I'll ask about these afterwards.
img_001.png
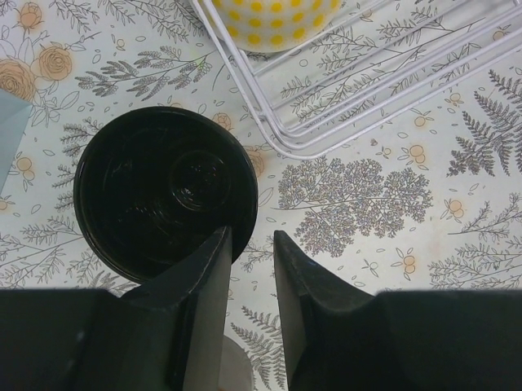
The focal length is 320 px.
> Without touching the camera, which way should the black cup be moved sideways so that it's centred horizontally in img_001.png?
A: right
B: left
A
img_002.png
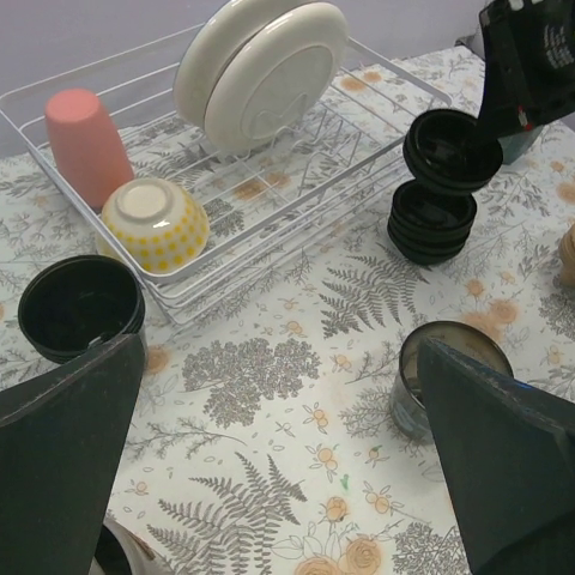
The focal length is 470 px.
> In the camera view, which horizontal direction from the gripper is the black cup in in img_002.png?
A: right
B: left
B
